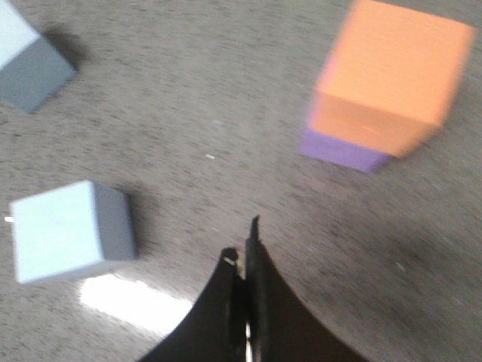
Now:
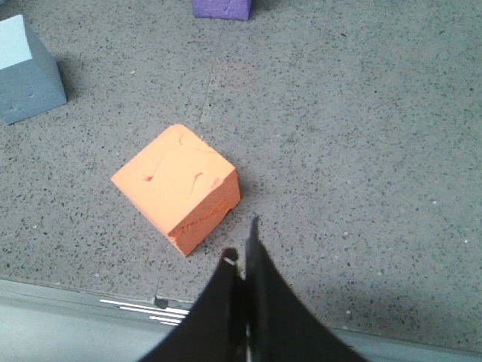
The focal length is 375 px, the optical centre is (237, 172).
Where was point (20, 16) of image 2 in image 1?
[89, 186]
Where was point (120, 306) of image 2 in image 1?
out of view
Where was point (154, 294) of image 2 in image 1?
out of view
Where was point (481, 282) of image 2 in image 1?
out of view
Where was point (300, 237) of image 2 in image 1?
out of view
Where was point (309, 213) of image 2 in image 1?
out of view
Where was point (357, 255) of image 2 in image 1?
out of view
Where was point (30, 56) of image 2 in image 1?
[101, 261]
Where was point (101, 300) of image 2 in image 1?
out of view
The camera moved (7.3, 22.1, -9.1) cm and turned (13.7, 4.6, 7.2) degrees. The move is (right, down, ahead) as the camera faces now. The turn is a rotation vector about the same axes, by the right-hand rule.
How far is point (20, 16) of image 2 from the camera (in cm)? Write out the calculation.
Same point in image 1: (89, 186)
Lens distortion: small
Corrected for the turn = (89, 186) rotated by (-13.7, -4.6, -7.2) degrees = (54, 303)
Disparity in y = 303 - 16 = 287 px
Pixels from centre = 303 - 172 = 131 px
Depth = (focal length · move down - pixels from centre · move ahead) / disparity = (375 · 22.1 - 131 · (-9.1)) / 287 = (8287.5 - (-1192.1)) / 287 = 9479.6 / 287 = 33.0 cm
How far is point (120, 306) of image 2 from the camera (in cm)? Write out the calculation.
Same point in image 1: out of view, so can't triangulate
Depth by eye ≈ 27.8 cm
